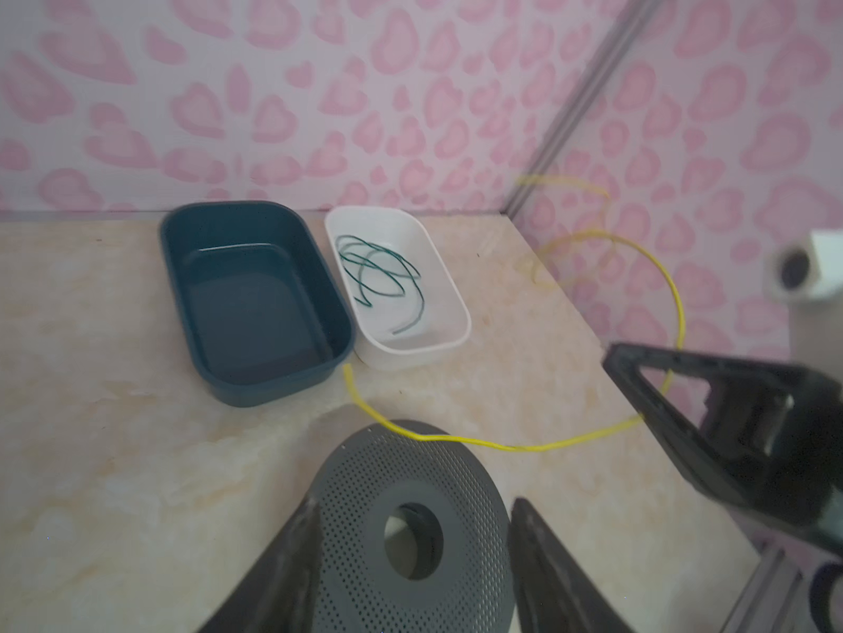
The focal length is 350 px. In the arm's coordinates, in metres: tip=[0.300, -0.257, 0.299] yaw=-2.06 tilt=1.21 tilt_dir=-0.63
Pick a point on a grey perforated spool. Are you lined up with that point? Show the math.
Grey perforated spool: pixel (385, 471)
Where the gripper would land if lowered vertically: (285, 609)
Error right in the image ≈ 0.063 m
Error up in the image ≈ 0.091 m
Image right, in the arm's axes = (cos(yaw), sin(yaw)) = (cos(-2.06), sin(-2.06)) = (-0.470, -0.883)
Image up, in the arm's axes = (-sin(yaw), cos(yaw)) = (0.883, -0.470)
Move = error right * image right + error up * image up = 0.063 * (-0.470, -0.883) + 0.091 * (0.883, -0.470) = (0.051, -0.098) m
Target = tip + move = (0.300, -0.257) + (0.051, -0.098) = (0.351, -0.355) m
Length of the move = sqrt(0.051^2 + (-0.098)^2) = 0.110 m
Lined up (within 0.02 m)? 0.110 >= 0.02, so no
